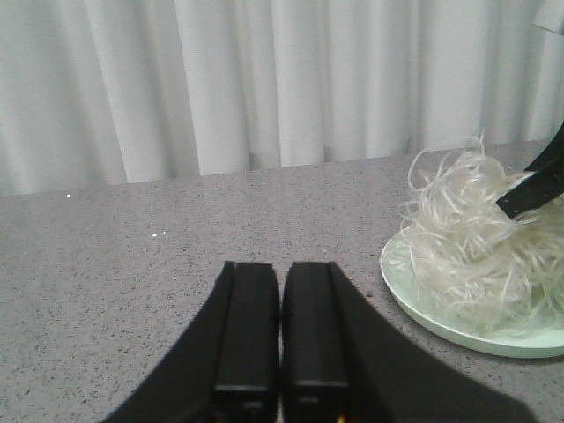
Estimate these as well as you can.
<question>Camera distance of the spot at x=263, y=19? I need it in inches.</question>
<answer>25 inches.</answer>
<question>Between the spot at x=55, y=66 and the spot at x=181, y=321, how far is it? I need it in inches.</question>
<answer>18 inches.</answer>
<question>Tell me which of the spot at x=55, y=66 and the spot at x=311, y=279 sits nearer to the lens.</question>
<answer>The spot at x=311, y=279.</answer>
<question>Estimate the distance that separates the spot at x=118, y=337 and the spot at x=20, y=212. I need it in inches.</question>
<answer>14 inches.</answer>
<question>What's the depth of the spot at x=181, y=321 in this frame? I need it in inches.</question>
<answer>15 inches.</answer>
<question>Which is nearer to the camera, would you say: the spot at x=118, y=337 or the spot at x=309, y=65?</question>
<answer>The spot at x=118, y=337.</answer>
